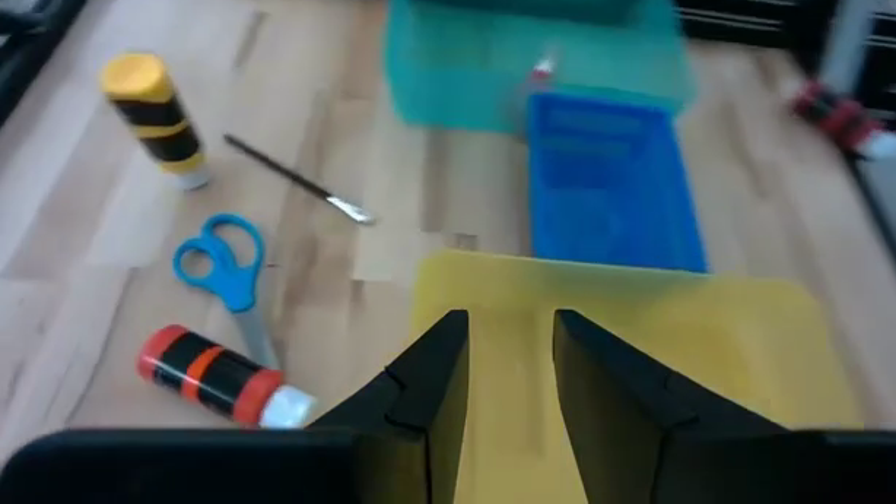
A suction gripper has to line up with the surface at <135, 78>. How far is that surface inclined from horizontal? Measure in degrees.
12 degrees

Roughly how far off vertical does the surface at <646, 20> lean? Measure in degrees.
5 degrees

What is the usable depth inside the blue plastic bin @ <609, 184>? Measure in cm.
6 cm

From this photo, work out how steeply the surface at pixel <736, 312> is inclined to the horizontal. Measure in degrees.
86 degrees

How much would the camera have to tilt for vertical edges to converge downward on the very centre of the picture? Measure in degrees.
29 degrees

